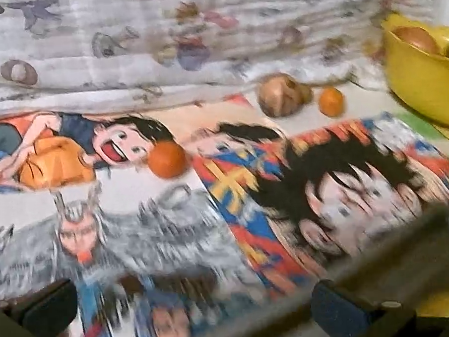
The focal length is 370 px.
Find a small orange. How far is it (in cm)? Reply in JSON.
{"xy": [167, 159], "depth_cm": 30.9}
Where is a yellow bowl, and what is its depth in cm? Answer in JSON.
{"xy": [439, 87], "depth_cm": 35.5}
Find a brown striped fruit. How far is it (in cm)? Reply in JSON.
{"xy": [281, 95], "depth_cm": 38.1}
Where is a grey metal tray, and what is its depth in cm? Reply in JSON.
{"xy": [414, 260], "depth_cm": 25.0}
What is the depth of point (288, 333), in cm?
21.0
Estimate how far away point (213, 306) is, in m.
0.222
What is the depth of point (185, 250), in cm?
25.9
